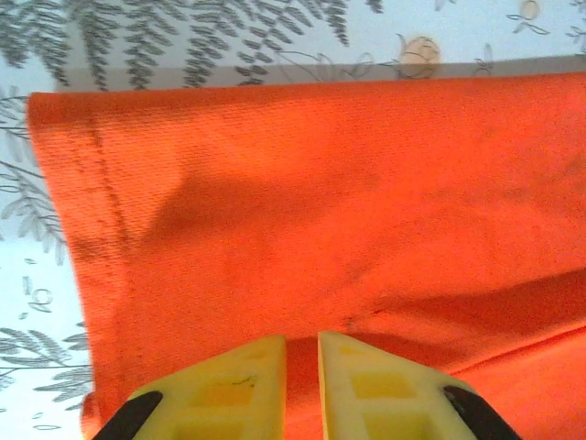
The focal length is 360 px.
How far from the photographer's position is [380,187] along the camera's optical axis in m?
0.15

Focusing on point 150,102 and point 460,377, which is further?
point 460,377

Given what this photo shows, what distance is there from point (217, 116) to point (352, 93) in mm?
52

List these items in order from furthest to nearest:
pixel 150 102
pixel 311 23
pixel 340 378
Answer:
1. pixel 311 23
2. pixel 150 102
3. pixel 340 378

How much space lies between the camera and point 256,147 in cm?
12.5

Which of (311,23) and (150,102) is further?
(311,23)

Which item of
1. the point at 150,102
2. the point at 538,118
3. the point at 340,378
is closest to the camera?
the point at 340,378

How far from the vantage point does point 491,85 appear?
15.1 cm

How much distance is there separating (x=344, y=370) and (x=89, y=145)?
0.325ft

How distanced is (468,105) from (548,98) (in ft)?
0.14

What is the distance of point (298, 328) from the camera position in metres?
0.15

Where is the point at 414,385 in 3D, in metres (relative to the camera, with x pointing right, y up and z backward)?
(0.022, -0.030, -0.065)

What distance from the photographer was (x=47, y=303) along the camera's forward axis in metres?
0.13

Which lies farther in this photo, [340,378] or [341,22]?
[341,22]

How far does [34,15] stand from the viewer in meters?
0.12

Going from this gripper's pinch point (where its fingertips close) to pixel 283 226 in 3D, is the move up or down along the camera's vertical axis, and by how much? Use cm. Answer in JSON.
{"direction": "up", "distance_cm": 3.2}

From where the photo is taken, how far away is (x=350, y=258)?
15.5 centimetres

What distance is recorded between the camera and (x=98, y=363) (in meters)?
0.13

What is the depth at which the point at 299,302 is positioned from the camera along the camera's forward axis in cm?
15.1

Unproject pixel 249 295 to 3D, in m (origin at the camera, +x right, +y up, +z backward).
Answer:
(-0.019, -0.031, -0.145)

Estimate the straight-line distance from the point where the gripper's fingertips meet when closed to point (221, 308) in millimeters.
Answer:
59

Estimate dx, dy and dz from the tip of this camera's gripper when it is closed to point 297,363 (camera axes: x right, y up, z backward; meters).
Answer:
(-0.001, -0.027, -0.058)

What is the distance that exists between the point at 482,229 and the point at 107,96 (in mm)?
165

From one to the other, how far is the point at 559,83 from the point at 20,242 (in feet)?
0.76

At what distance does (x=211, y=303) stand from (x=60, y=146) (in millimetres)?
75

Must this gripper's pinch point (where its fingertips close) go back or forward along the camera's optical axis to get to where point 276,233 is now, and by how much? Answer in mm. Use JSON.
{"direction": "forward", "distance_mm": 48}

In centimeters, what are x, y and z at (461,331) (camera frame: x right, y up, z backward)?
(7.8, -5.2, -16.8)
